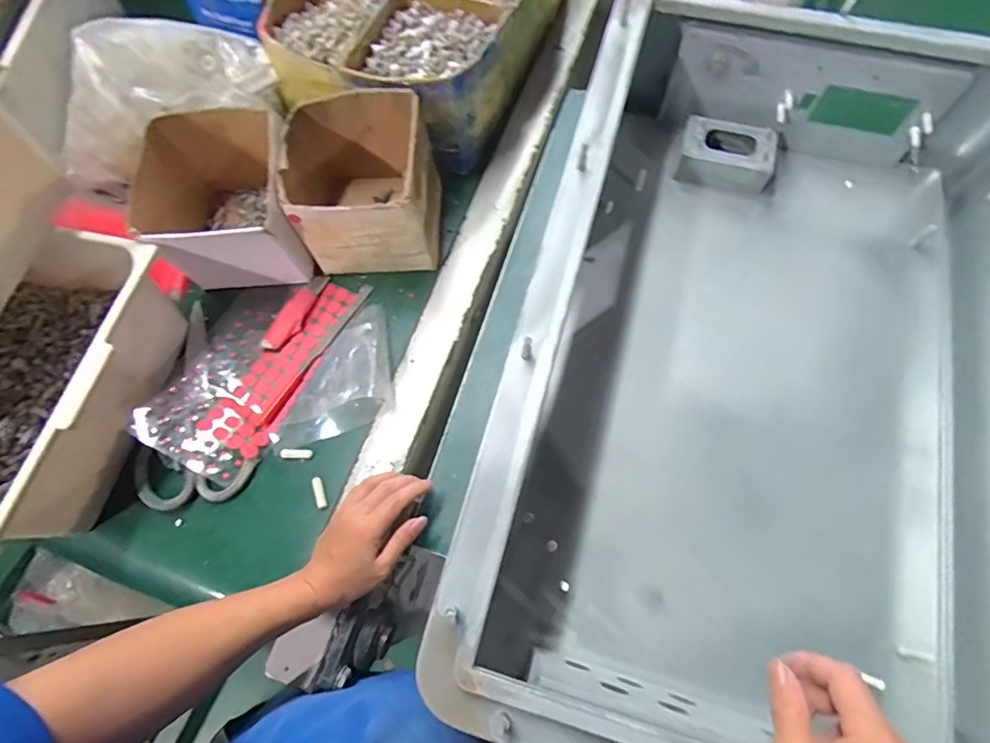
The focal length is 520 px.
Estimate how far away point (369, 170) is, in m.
0.497
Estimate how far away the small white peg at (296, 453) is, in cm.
51.0
